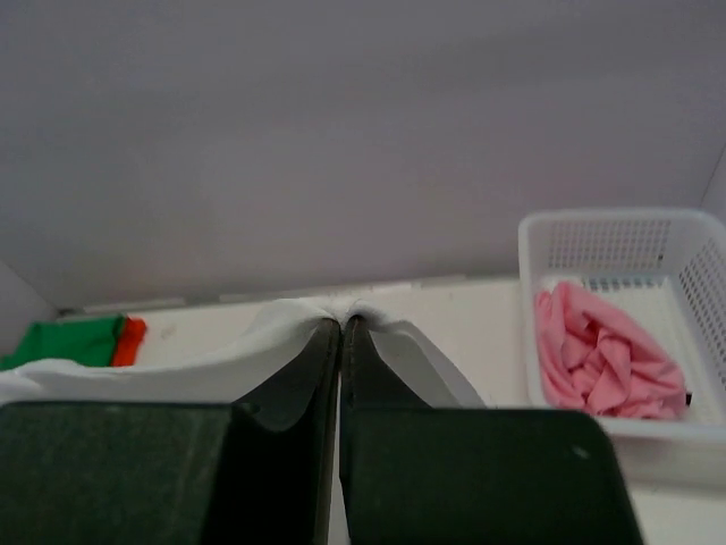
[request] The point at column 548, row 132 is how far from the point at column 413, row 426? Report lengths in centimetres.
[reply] roughly 64.3 centimetres
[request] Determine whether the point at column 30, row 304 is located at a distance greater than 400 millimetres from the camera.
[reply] yes
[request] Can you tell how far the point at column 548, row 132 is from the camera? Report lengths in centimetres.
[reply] roughly 59.0 centimetres
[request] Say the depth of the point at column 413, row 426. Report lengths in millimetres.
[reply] roughly 33 millimetres
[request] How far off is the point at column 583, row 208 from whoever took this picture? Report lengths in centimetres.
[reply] roughly 67.0 centimetres
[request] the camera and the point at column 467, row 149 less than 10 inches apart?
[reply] no
